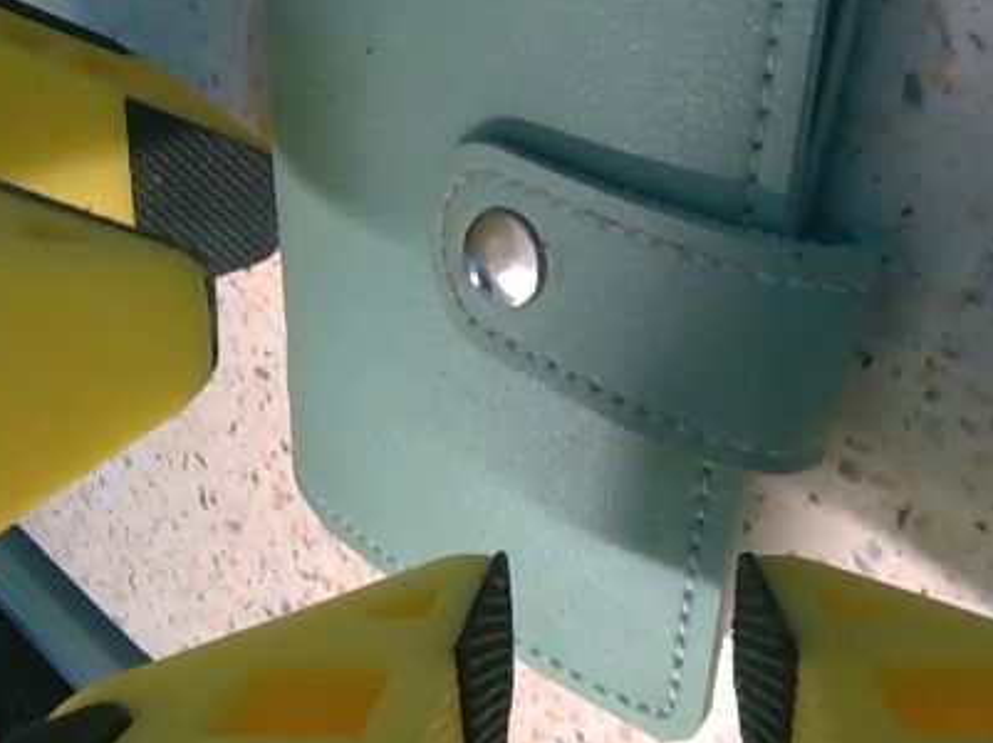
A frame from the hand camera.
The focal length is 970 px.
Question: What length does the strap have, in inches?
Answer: 1.6

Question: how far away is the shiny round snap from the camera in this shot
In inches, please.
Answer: 3.7

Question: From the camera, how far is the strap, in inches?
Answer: 3.3

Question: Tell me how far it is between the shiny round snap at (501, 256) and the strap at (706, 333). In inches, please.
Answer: 0.9

